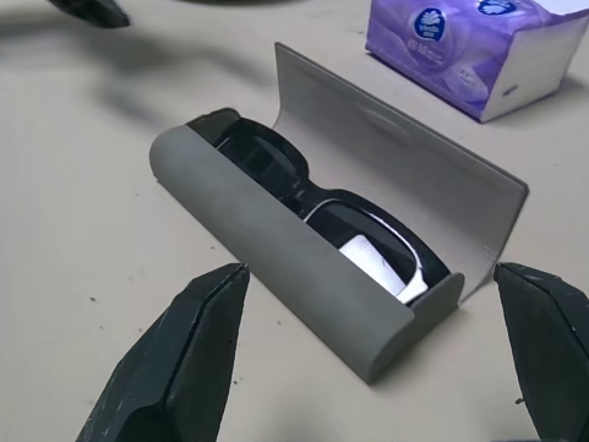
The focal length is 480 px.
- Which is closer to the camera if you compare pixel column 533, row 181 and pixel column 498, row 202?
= pixel column 498, row 202
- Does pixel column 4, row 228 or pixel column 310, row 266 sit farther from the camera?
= pixel column 4, row 228
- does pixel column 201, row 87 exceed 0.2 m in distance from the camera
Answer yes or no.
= Yes.
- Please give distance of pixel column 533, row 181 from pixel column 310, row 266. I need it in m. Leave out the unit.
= 0.162
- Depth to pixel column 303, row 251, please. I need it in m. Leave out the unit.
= 0.183
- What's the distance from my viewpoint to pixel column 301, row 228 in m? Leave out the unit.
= 0.190
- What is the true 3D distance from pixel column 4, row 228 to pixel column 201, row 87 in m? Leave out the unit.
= 0.153
